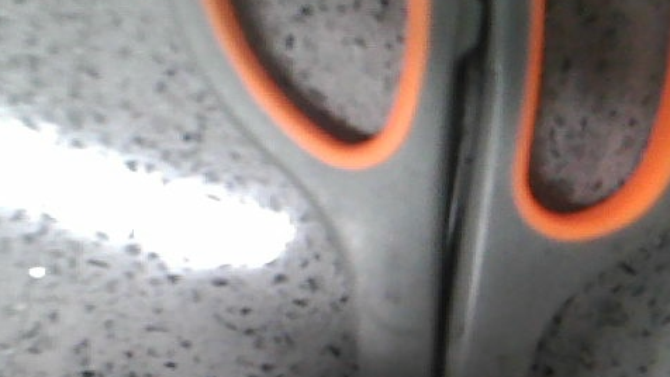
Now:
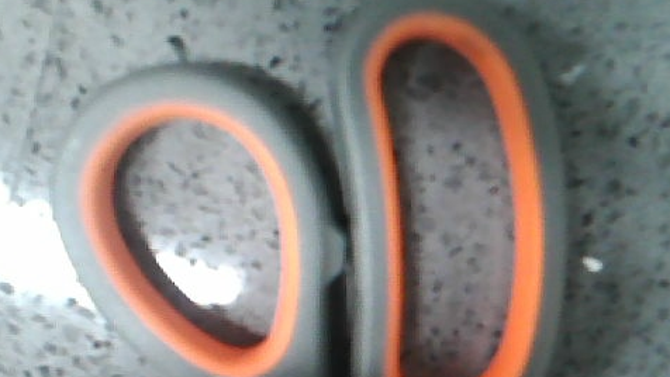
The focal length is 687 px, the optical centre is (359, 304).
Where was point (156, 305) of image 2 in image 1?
[251, 76]
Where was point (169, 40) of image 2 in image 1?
out of view
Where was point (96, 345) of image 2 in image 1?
[187, 137]
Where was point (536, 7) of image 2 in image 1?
out of view
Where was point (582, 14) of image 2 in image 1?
out of view
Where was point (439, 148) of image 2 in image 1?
out of view
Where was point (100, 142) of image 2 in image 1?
out of view
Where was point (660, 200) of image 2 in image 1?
out of view
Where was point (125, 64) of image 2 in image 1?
out of view
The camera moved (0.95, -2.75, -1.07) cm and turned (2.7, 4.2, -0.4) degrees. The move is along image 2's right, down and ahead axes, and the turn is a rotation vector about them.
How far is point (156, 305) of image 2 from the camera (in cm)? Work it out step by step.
In image 1: (251, 76)
Lens distortion: small
Corrected for the turn = (251, 76) rotated by (-2.7, -4.2, 0.4) degrees = (202, 108)
Shift in y = 108 − 305 = -197 px
Pixels from centre = 108 − 304 = -196 px
Depth = (focal length × move down − pixels from centre × move ahead) / shift = (687 × (-2.75) − (-196) × (-1.07)) / (-197) = (-1889.25 − 209.72) / (-197) = -2098.97 / (-197) = 10.7 cm
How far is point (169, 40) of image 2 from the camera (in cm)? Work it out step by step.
In image 1: out of view, so can't triangulate
Estimated depth ≈ 10.3 cm
